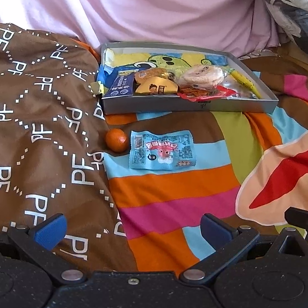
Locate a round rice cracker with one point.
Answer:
(202, 75)

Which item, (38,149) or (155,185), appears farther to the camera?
(155,185)

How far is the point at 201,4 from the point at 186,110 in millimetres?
367

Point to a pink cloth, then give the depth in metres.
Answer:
(131, 7), 0.430 metres

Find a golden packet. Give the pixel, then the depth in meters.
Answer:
(156, 87), 0.307 meters

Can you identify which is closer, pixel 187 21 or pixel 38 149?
pixel 38 149

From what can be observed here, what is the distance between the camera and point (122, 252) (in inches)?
7.28

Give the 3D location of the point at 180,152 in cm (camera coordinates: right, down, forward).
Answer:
(3.6, -0.2, 28.1)

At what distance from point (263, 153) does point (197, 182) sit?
0.149 m

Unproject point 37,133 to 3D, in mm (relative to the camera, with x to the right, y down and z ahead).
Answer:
(-142, -27, 226)

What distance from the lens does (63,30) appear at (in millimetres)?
392

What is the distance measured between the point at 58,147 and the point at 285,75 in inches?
20.06

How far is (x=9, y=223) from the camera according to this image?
141 millimetres

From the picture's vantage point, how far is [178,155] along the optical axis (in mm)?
279

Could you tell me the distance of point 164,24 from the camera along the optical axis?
0.469 meters

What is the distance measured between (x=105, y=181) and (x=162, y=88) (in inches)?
6.34

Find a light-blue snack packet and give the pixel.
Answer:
(162,150)

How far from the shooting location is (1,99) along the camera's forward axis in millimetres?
221

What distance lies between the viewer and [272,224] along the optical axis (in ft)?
0.781

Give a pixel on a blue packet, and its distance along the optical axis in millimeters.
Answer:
(119,85), 325 millimeters

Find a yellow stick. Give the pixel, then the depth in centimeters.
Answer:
(244, 82), 35.3 centimeters

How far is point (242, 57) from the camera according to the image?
55.7 cm

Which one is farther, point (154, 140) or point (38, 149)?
point (154, 140)
